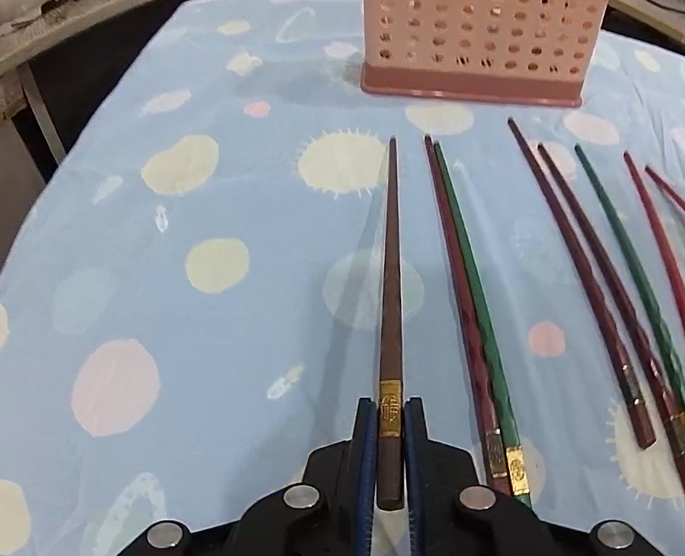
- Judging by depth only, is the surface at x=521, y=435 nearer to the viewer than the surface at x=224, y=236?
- Yes.
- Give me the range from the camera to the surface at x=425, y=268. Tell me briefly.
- Around 22 centimeters.
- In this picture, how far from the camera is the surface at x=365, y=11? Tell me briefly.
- 29 centimeters from the camera.
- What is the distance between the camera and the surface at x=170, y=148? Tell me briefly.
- About 29 centimeters from the camera.
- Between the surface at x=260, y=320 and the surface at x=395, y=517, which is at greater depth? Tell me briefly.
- I'd go with the surface at x=260, y=320.
